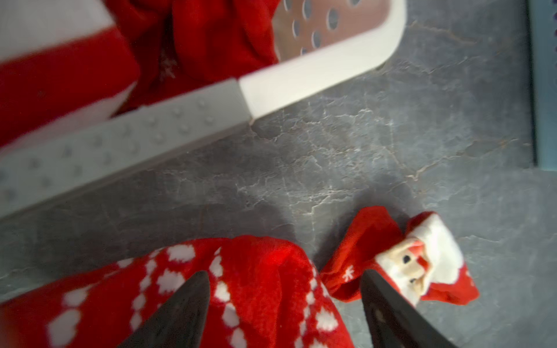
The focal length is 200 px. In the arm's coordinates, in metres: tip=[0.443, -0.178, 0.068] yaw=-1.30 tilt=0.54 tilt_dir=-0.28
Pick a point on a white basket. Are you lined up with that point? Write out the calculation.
White basket: at (322, 39)
Going straight down, the gripper lands at: (260, 245)
Gap right in the picture ≈ 0.023 m
Gap up in the picture ≈ 0.114 m
Picture right, in the arm's axes = (cos(yaw), sin(yaw)) = (cos(-1.30), sin(-1.30)) = (0.267, -0.964)
Picture up, in the arm's axes = (-sin(yaw), cos(yaw)) = (0.964, 0.267)
Move = gap right * picture right + gap up * picture up = 0.023 * (0.267, -0.964) + 0.114 * (0.964, 0.267) = (0.116, 0.008) m
Goal = tip + move = (0.443, -0.178) + (0.116, 0.008) = (0.559, -0.170) m
Length of the move = sqrt(0.116^2 + 0.008^2) = 0.116 m
Lined up (within 0.02 m)? 0.116 >= 0.02, so no
